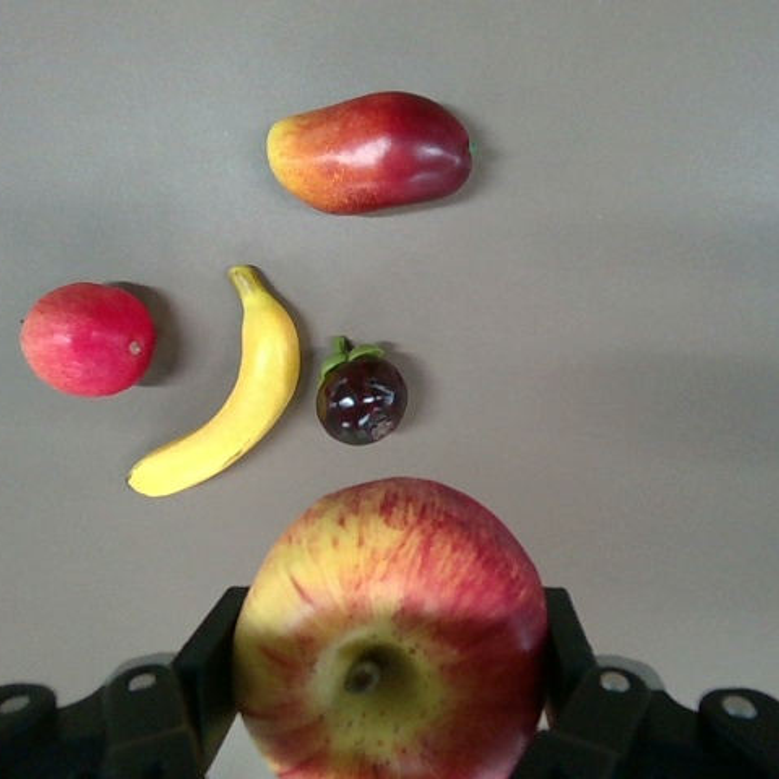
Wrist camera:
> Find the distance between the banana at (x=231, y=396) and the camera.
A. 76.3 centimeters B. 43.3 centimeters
B
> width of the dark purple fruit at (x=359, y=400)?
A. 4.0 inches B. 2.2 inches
B
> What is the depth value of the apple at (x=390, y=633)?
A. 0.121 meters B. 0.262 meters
A
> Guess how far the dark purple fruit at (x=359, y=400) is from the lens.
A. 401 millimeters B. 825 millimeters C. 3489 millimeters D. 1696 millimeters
A
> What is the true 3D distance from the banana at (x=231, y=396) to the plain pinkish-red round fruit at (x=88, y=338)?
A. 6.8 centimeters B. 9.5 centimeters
B
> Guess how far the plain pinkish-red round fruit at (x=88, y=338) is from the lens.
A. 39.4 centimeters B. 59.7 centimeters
A
